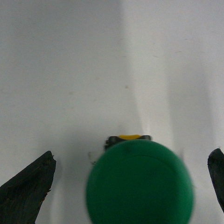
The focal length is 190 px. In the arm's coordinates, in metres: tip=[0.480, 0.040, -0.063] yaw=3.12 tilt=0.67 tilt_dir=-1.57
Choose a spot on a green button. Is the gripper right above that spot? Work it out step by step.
Green button: at (139, 183)
Where the gripper would land: (131, 158)
Offset right in the image ≈ 0.001 m
Offset up in the image ≈ -0.006 m
Image right, in the arm's axes = (cos(yaw), sin(yaw)) = (cos(3.12), sin(3.12)) = (-1.000, 0.022)
Image up, in the arm's axes = (-sin(yaw), cos(yaw)) = (-0.022, -1.000)
Move = offset right × image right + offset up × image up = 0.001 × (-1.000, 0.022) + (-0.006) × (-0.022, -1.000) = (-0.001, 0.006) m
New position = tip + move = (0.480, 0.040) + (-0.001, 0.006) = (0.479, 0.046) m
Distance to move = √((-0.001)² + 0.006²) = 0.006 m
Lined up (within 0.02 m)? 0.006 < 0.02, so yes
